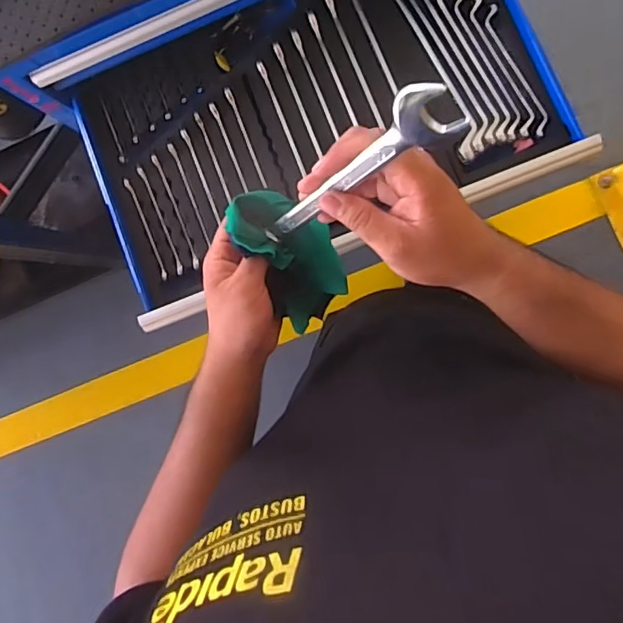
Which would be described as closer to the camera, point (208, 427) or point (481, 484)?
point (481, 484)

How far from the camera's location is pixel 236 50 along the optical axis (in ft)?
2.32

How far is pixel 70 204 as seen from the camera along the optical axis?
1.50 metres

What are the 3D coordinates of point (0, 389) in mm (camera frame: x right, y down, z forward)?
(-962, 236, 1670)

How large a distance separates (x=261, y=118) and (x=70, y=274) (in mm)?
979

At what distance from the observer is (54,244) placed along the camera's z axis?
128.8 cm

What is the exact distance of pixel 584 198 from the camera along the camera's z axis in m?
1.42

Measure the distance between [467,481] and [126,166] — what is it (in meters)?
0.61

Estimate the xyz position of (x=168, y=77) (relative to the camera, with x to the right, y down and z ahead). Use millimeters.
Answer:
(-198, -324, 705)

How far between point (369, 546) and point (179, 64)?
664mm

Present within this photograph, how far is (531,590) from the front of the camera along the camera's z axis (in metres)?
0.23

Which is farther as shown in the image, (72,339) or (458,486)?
(72,339)

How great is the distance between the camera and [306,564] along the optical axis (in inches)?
10.56

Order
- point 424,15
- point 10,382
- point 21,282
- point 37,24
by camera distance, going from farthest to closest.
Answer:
point 10,382, point 21,282, point 424,15, point 37,24

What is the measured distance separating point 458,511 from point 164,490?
0.928ft

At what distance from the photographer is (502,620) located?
0.727 feet

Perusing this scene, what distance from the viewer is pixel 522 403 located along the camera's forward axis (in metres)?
0.32

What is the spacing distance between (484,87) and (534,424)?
0.52 meters

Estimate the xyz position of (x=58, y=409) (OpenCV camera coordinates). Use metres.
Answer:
(-0.736, 0.278, 1.588)

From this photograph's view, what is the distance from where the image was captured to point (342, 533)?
27.2cm

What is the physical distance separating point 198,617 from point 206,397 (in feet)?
0.67

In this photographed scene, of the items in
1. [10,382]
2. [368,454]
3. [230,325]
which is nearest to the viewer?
[368,454]

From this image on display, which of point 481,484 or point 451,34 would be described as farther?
point 451,34
